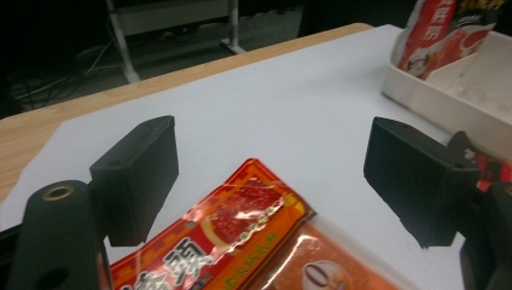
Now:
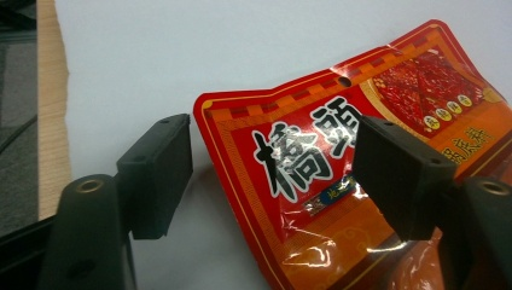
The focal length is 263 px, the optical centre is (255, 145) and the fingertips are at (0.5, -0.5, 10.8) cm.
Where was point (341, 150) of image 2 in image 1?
[181, 279]
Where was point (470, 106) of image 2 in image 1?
[273, 214]
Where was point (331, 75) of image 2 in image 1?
[181, 222]
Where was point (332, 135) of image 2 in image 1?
[176, 270]
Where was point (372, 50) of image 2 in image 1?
[212, 191]
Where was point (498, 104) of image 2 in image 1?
[290, 207]
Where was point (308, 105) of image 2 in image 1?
[163, 252]
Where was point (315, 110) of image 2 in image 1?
[167, 254]
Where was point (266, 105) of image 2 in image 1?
[134, 263]
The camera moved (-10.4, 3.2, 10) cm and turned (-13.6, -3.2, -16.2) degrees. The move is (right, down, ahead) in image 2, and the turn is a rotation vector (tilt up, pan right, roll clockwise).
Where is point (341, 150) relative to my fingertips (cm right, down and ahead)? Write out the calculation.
In image 1: (181, 279)
Lens distortion: small
With the camera's turn undone = (181, 279) rotated by (13.6, 3.2, 16.2) degrees = (179, 186)
Parallax in x = 179 - 341 = -162 px
Pixels from centre = 179 - 255 = -76 px
Depth = (focal length * move right - pixels from centre * move ahead) / parallax = (263 * (-10.4) - (-76) * 10) / (-162) = (-2735.2 - (-760)) / (-162) = -1975.2 / (-162) = 12.2 cm
Right of the camera = (x - centre x) * depth / focal length = (341 - 255) * 12.2 / 263 = 4.0 cm
Down from the camera = (y - centre y) * depth / focal length = (150 - 145) * 12.2 / 263 = 0.2 cm
From the fingertips = (right, down, depth) - fingertips = (4.0, 0.2, 12.2) - (0.5, -0.5, 10.8) = (3.5, 0.7, 1.4) cm
Would closing now pinch that exact spot? maybe
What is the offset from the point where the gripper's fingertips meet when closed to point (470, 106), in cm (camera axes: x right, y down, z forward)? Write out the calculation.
In image 1: (273, 214)
Lens distortion: small
With the camera's turn undone = (273, 214) rotated by (13.6, 3.2, 16.2) degrees = (276, 155)
Parallax in x = 276 - 470 = -194 px
Pixels from centre = 276 - 255 = 21 px
Depth = (focal length * move right - pixels from centre * move ahead) / parallax = (263 * (-10.4) - 21 * 10) / (-194) = (-2735.2 - 210) / (-194) = -2945.2 / (-194) = 15.2 cm
Right of the camera = (x - centre x) * depth / focal length = (470 - 255) * 15.2 / 263 = 12.4 cm
Down from the camera = (y - centre y) * depth / focal length = (106 - 145) * 15.2 / 263 = -2.3 cm
From the fingertips = (right, down, depth) - fingertips = (12.4, -2.3, 15.2) - (0.5, -0.5, 10.8) = (11.9, -1.8, 4.4) cm
Would closing now pinch that exact spot? no
